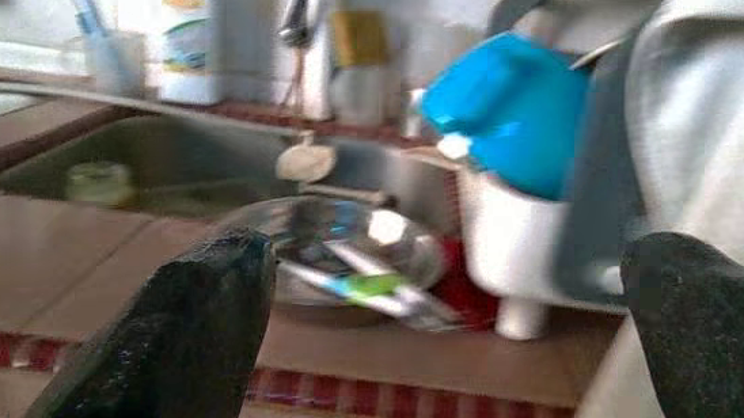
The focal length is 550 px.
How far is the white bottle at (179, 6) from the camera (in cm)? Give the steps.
Real size ≈ 6.1 cm
Edges: (162, 6), (213, 6)
Apparent size = 213 - 162 = 51 px
Distance from the camera = focal length · real size / apparent size = 550 · 6.1 / 51 = 65.8 cm
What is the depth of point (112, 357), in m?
0.060
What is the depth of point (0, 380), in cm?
24.3
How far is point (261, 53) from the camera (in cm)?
73.3
